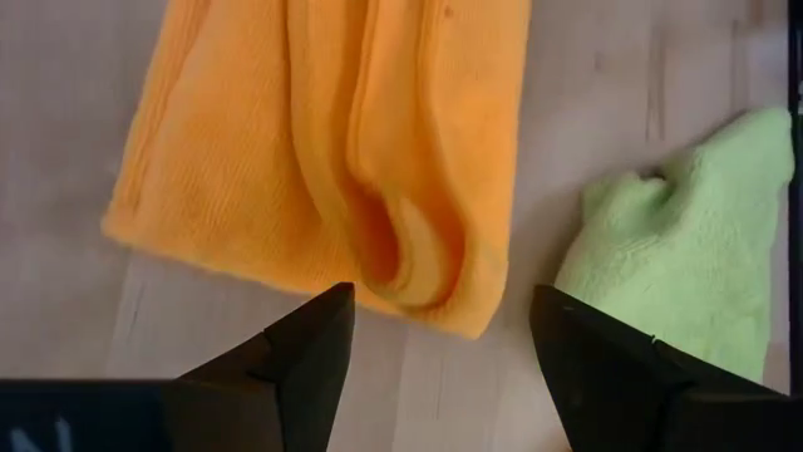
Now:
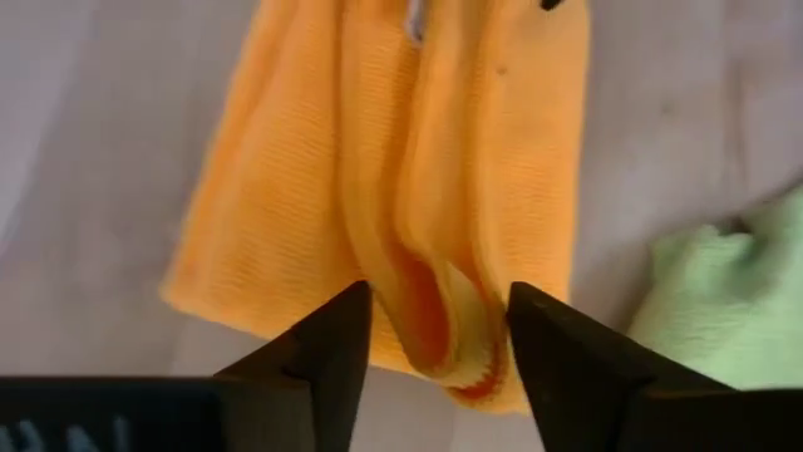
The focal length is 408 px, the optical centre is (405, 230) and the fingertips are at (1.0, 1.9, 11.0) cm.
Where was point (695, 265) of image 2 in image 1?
[618, 206]
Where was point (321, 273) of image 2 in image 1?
[272, 204]
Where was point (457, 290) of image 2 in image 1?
[409, 221]
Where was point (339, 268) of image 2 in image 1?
[290, 199]
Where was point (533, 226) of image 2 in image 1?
[478, 166]
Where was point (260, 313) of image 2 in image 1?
[207, 245]
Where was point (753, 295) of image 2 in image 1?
[662, 231]
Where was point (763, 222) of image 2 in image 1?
[675, 168]
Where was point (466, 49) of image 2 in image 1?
out of view
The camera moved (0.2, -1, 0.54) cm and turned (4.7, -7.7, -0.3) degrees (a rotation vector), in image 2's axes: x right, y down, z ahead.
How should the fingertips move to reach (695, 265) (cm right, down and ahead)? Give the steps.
In image 1: (618, 206)
Lens distortion: small
Corrected for the turn = (618, 206) rotated by (-4.7, 7.7, 0.3) degrees = (693, 240)
Parallax in y = 240 - 265 = -25 px
Pixels from centre = 240 - 230 = 10 px
Depth = (focal length · move down - pixels from centre · move ahead) / parallax = (408 · (-1) - 10 · 0.54) / (-25) = (-408 - 5.4) / (-25) = -413.4 / (-25) = 16.5 cm
Right of the camera ≈ 11.9 cm
Down from the camera ≈ 1.5 cm
From the fingertips = (right, down, depth) - fingertips = (11.9, 1.5, 16.5) - (1.0, 1.9, 11.0) = (10.9, -0.4, 5.5) cm
Between the fingers? no
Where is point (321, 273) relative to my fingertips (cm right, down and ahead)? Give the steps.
In image 1: (272, 204)
Lens distortion: small
Corrected for the turn = (272, 204) rotated by (-4.7, 7.7, 0.3) degrees = (331, 237)
Parallax in y = 237 - 273 = -36 px
Pixels from centre = 237 - 230 = 7 px
Depth = (focal length · move down - pixels from centre · move ahead) / parallax = (408 · (-1) - 7 · 0.54) / (-36) = (-408 - 3.78) / (-36) = -411.78 / (-36) = 11.4 cm
Right of the camera = (x - centre x) · depth / focal length = (321 - 405) · 11.4 / 408 = -2.3 cm
Down from the camera = (y - centre y) · depth / focal length = (273 - 230) · 11.4 / 408 = 1.2 cm
From the fingertips = (right, down, depth) - fingertips = (-2.3, 1.2, 11.4) - (1.0, 1.9, 11.0) = (-3.3, -0.7, 0.4) cm
Between the fingers? maybe
